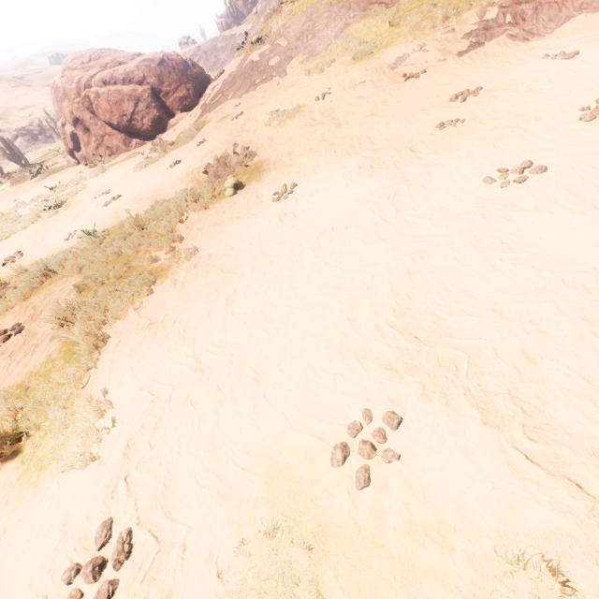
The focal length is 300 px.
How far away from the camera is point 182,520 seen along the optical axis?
227cm

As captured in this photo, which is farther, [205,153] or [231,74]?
[231,74]

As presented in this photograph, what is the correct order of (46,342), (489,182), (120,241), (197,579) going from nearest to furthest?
(197,579), (489,182), (46,342), (120,241)

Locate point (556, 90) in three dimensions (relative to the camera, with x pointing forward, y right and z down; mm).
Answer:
(5504, 4721, -3844)

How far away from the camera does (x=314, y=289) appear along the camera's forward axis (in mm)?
3723

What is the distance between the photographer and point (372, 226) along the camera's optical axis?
429 centimetres

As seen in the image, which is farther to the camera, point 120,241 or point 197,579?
point 120,241

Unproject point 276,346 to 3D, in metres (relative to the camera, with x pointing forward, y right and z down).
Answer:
(3.22, -0.25, 0.51)

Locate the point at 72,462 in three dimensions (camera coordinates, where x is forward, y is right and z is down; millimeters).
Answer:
(2914, -2208, 1589)

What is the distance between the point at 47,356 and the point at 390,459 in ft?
16.5

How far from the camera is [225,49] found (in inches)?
1786

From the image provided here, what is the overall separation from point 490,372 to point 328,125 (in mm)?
7454

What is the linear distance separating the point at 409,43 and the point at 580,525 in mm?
11548

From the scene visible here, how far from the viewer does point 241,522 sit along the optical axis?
216cm

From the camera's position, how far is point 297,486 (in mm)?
2211

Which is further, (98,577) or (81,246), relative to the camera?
(81,246)

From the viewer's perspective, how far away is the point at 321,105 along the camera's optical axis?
8.40m

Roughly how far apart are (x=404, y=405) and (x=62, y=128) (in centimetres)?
2446

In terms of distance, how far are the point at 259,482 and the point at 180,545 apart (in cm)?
67

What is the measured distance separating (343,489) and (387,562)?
453 mm

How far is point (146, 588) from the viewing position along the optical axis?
2.05m

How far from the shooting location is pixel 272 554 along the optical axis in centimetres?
193

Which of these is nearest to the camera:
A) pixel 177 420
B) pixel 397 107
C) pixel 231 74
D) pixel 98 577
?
pixel 98 577
